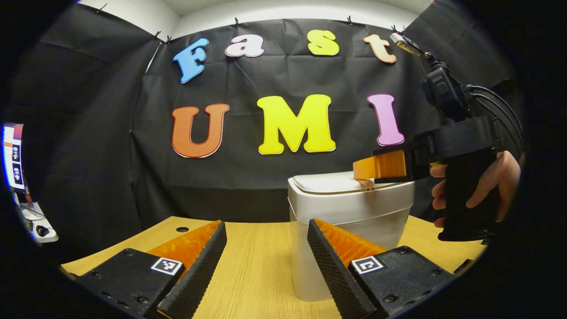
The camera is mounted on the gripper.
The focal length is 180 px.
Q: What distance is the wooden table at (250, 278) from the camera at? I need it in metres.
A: 0.310 m
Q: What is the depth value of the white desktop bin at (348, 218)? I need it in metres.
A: 0.194 m
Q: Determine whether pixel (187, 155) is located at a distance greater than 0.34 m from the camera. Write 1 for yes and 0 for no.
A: 1
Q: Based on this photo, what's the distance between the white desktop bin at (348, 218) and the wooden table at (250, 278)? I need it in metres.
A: 0.301 m
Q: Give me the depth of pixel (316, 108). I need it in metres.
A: 0.706 m
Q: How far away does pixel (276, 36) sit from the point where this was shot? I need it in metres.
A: 0.724 m
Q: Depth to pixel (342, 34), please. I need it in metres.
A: 0.736 m
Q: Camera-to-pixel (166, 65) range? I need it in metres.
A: 0.673 m
